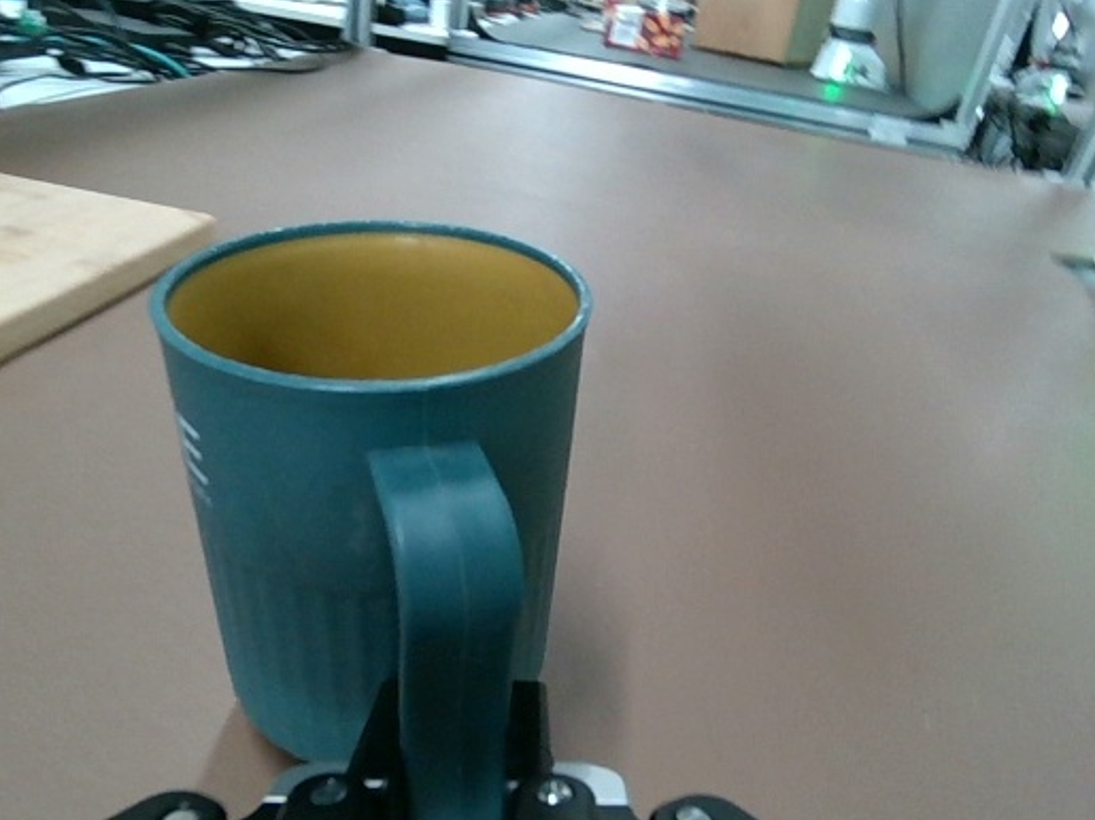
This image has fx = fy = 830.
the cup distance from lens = 122 mm.
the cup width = 68 mm.
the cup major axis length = 112 mm.
